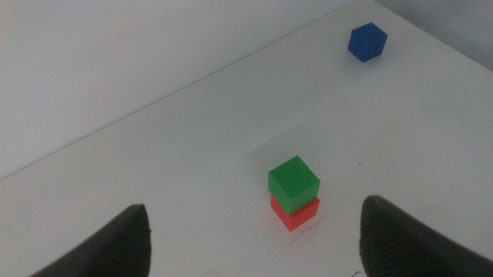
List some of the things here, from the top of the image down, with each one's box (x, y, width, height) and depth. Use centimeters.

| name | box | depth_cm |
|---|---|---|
| blue cube | [347, 22, 40, 40] | 70.2 |
| green cube | [268, 155, 52, 60] | 44.8 |
| red cube | [271, 195, 49, 37] | 49.5 |

